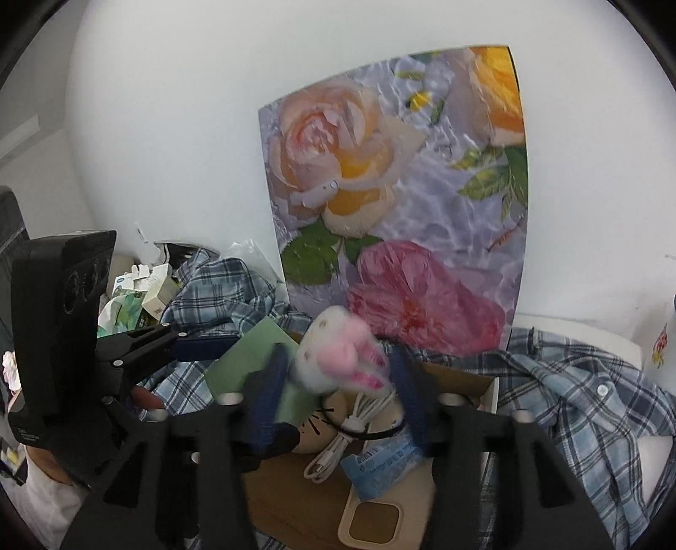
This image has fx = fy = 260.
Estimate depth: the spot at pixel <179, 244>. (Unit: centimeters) 50.1 cm
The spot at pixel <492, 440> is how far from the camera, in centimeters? 6.1 cm
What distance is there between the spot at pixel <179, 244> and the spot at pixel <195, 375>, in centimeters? 33.7 cm
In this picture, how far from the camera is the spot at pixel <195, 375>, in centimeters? 29.2 cm
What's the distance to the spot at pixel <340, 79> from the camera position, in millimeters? 198 mm
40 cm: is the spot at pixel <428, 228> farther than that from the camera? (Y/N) N
